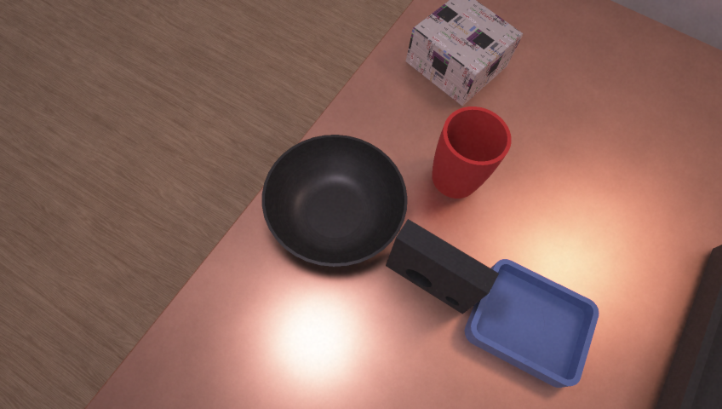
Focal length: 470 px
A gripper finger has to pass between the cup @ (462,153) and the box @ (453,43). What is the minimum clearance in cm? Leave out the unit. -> 6.8
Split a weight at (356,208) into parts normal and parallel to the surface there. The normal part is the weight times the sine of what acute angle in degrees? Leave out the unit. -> 90
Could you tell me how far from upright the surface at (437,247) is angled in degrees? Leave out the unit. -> 90
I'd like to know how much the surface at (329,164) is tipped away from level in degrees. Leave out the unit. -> 44
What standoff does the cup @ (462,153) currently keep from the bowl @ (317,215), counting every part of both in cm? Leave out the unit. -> 4.0
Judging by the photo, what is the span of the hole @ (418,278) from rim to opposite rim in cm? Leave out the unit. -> 3.0
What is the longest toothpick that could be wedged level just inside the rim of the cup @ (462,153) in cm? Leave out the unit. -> 6.0
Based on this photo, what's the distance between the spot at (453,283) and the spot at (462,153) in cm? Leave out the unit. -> 17.7
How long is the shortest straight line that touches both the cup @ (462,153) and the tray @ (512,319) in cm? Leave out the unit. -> 8.0
